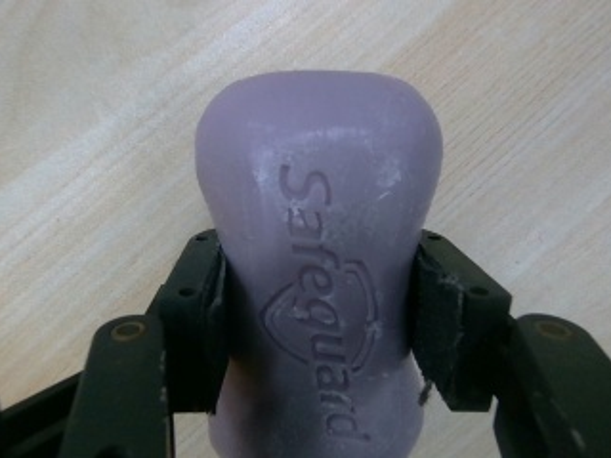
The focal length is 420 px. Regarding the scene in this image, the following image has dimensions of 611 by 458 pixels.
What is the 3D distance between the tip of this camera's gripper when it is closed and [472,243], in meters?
0.058

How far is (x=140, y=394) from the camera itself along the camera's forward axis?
0.173 ft

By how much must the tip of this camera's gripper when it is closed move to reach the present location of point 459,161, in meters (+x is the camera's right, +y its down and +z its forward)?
(0.046, -0.029, 0.022)

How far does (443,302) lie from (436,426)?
3.55 inches

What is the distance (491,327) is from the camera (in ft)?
0.233

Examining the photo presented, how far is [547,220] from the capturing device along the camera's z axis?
0.464ft

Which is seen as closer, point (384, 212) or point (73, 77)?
point (384, 212)

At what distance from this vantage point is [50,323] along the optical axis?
0.126 m

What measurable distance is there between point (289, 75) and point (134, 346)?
0.176 feet

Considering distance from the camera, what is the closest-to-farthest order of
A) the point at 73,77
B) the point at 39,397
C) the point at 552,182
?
the point at 39,397 → the point at 73,77 → the point at 552,182

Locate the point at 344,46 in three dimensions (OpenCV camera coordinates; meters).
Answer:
(0.012, -0.056, 0.127)

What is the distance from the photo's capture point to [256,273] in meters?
0.071

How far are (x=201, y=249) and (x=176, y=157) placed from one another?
0.166 ft

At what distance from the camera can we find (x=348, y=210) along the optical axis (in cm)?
6.8

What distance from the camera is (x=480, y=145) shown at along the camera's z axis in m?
0.136

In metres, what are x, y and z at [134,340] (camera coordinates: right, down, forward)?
(-0.027, 0.018, 0.063)

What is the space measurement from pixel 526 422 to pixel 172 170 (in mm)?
107

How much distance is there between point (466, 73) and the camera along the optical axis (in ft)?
0.435

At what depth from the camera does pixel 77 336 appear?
0.127m

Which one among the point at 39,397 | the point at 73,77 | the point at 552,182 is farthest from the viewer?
the point at 552,182

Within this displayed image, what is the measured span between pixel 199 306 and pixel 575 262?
0.435 ft

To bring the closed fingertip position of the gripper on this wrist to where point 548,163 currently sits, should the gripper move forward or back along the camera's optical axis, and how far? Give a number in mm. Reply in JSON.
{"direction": "forward", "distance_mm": 25}

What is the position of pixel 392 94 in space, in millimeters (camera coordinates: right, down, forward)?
(15, -23, 73)

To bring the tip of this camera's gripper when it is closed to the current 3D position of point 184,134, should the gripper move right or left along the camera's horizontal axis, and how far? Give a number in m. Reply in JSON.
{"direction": "left", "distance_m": 0.040}

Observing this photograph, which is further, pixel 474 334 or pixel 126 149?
pixel 126 149

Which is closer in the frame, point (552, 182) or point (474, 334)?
point (474, 334)

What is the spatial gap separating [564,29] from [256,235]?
12.8 centimetres
